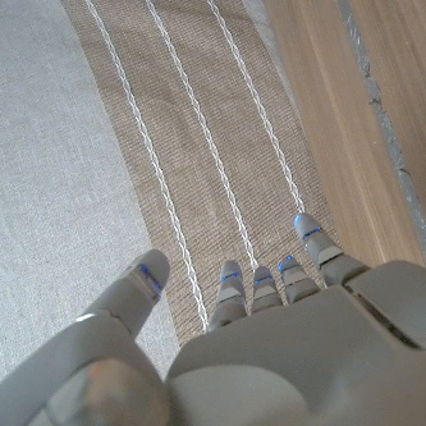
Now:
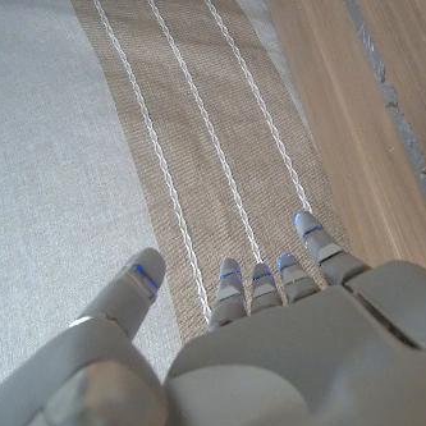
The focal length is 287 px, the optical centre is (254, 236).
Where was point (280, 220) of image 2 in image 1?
[268, 202]
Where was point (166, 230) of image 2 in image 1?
[153, 211]
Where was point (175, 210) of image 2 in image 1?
[163, 191]
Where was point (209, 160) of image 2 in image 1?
[195, 140]
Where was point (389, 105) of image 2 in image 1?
[373, 101]
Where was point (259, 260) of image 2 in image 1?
[246, 241]
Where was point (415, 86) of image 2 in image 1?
[396, 87]
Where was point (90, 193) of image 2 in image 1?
[73, 173]
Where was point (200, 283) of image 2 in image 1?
[189, 263]
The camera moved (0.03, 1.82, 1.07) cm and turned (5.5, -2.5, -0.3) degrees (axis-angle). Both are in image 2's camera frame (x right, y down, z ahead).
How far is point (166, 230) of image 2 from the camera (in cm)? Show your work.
Match in image 1: (153, 211)
Lens distortion: small
Corrected for the turn = (153, 211) rotated by (-5.5, 2.5, 0.3) degrees = (167, 238)
Parallax in y = 238 - 230 = 8 px, too small to triangulate
Depth by eye ~ 51.1 cm
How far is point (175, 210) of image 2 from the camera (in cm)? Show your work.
Match in image 1: (163, 191)
Lens distortion: small
Corrected for the turn = (163, 191) rotated by (-5.5, 2.5, 0.3) degrees = (178, 219)
Parallax in y = 219 - 210 = 9 px, too small to triangulate
Depth by eye ~ 51.8 cm
